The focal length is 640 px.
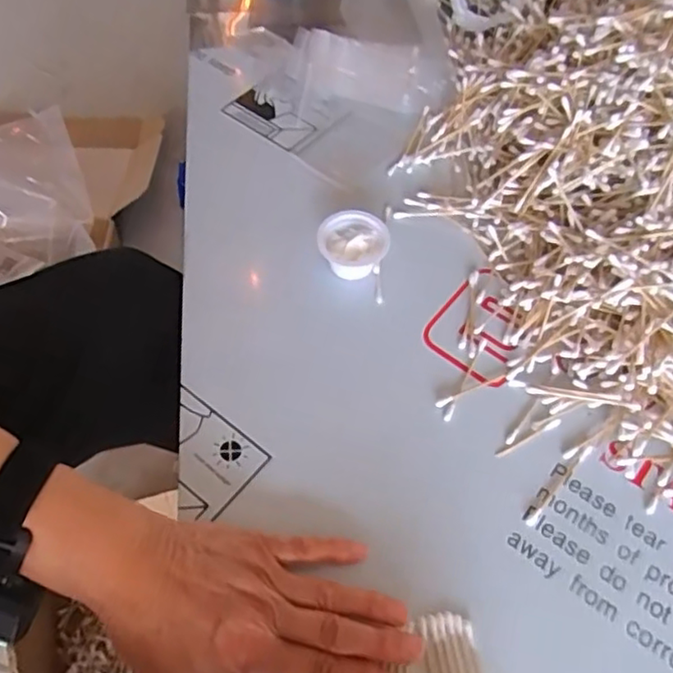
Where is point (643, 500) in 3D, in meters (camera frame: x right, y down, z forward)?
(0.196, 0.105, 0.408)

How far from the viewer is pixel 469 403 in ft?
1.438

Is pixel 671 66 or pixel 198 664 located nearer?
pixel 198 664

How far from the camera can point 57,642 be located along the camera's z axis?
28.73 inches

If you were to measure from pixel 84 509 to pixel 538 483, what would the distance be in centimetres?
27.3

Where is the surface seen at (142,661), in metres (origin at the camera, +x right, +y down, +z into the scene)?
(-0.098, 0.165, 0.323)

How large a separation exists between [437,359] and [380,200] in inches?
6.06

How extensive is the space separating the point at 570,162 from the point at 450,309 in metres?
0.140

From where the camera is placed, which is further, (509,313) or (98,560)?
(509,313)

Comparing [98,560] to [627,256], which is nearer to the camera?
[98,560]

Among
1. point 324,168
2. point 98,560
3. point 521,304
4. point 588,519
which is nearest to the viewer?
point 98,560

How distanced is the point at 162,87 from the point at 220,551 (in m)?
1.151

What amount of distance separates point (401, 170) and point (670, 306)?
0.793 ft

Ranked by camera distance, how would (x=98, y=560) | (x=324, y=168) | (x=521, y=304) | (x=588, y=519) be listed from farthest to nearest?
1. (x=324, y=168)
2. (x=521, y=304)
3. (x=588, y=519)
4. (x=98, y=560)

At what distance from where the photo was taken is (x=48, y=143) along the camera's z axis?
1.055m

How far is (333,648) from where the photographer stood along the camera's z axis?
33.8 centimetres

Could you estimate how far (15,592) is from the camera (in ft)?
1.085

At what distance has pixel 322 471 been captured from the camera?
41.3 cm

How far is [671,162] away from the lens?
0.453m

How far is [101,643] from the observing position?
2.297ft

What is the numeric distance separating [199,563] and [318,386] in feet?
0.490

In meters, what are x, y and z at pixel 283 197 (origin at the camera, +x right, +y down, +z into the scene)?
(-0.045, -0.119, 0.545)

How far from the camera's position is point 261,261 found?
51.4 centimetres
